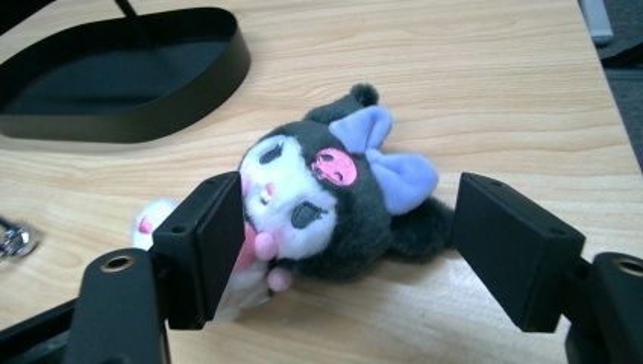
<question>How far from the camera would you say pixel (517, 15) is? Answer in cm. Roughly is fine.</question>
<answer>In this image, the depth of pixel (517, 15) is roughly 24 cm.</answer>
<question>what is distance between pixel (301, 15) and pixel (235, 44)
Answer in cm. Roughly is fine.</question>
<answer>A string stretched from pixel (301, 15) to pixel (235, 44) would measure 10 cm.</answer>
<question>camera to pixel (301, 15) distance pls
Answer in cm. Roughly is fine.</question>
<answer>Pixel (301, 15) lies at roughly 33 cm from the camera.</answer>
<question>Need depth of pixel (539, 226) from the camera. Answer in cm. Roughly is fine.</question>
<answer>The z-distance from the camera to pixel (539, 226) is 7 cm.</answer>
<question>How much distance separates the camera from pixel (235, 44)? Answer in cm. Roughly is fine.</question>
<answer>Measured from the camera, pixel (235, 44) is 26 cm away.</answer>
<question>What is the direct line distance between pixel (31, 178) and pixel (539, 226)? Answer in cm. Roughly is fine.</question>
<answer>A straight line from pixel (31, 178) to pixel (539, 226) would be 34 cm long.</answer>
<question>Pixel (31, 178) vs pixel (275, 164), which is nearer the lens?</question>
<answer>Of pixel (31, 178) and pixel (275, 164), the shallower in depth is pixel (275, 164).</answer>
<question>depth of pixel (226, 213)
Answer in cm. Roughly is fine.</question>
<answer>From where the picture was taken, pixel (226, 213) is about 8 cm away.</answer>
